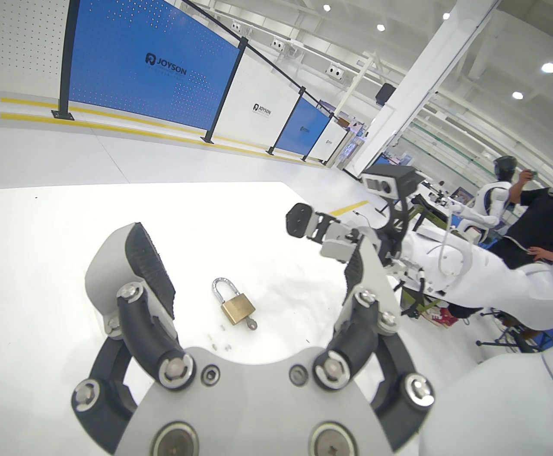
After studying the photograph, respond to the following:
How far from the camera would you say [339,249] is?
284 millimetres

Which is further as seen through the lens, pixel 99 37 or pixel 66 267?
pixel 99 37

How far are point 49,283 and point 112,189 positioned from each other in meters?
0.210

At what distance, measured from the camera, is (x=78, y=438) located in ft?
0.471

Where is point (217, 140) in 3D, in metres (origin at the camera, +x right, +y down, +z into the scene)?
(-0.586, -1.178, 2.693)

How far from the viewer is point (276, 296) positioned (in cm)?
38.0

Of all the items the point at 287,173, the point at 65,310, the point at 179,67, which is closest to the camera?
the point at 65,310

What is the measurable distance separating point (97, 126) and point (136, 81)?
52.0 cm

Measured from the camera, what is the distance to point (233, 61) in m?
2.136

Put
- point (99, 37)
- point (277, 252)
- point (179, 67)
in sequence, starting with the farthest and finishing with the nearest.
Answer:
point (179, 67)
point (99, 37)
point (277, 252)

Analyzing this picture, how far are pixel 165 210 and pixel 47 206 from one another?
17.4 cm

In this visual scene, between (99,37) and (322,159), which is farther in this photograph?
(322,159)

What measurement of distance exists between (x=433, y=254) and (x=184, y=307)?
0.371 m

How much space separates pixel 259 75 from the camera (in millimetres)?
2463

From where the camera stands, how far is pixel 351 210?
3507 mm

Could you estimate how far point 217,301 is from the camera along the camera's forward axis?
31.1cm

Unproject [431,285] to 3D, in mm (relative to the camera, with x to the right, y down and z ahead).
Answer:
(263, 84, 307)

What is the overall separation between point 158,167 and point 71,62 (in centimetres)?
93.2

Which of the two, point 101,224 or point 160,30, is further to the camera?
point 160,30

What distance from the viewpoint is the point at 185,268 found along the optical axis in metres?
0.326

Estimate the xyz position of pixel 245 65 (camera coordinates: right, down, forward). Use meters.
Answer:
(-0.181, -1.862, 2.260)

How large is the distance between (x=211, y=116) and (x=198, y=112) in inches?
7.28

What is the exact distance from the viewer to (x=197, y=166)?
194.8 centimetres
